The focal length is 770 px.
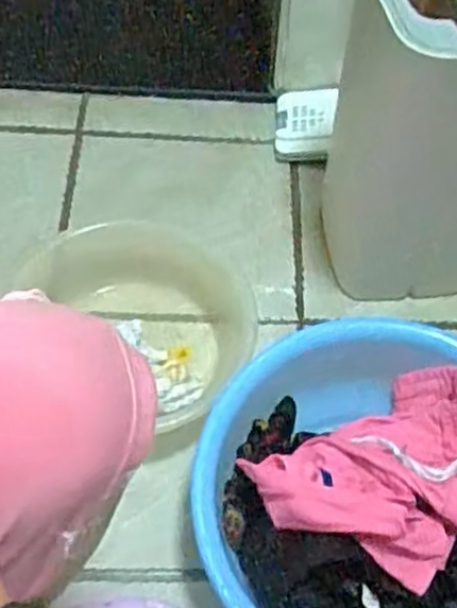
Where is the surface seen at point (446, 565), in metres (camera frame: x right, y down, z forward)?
(0.195, 0.234, 0.673)

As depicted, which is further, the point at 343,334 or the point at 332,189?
the point at 332,189

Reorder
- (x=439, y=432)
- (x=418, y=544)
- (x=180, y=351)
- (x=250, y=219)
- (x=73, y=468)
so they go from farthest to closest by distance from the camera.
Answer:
(x=250, y=219) > (x=180, y=351) > (x=439, y=432) > (x=418, y=544) > (x=73, y=468)

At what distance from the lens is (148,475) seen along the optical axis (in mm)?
798

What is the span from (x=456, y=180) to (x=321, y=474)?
341 millimetres

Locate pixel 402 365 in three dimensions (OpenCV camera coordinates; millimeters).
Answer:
(183, 65, 800)

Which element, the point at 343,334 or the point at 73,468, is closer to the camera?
the point at 73,468

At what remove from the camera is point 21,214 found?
997mm

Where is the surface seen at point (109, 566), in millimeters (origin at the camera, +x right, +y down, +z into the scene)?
(-116, 259, 762)

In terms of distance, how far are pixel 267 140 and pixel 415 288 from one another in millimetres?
303

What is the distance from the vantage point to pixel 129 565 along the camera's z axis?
76.7cm

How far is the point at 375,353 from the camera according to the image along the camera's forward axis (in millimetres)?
788

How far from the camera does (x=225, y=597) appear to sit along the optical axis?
644 millimetres

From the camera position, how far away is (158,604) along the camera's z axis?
71.6cm

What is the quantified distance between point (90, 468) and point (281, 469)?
363 mm

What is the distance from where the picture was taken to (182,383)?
2.753 feet

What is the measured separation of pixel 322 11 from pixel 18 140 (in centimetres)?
43.9

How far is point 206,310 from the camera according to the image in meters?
0.915

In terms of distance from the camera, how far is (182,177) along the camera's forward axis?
3.467 ft

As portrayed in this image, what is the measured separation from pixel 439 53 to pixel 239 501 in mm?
434

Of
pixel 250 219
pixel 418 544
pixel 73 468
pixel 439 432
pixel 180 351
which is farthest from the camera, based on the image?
pixel 250 219

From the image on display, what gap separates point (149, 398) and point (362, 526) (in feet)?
1.185

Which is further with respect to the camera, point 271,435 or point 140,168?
point 140,168
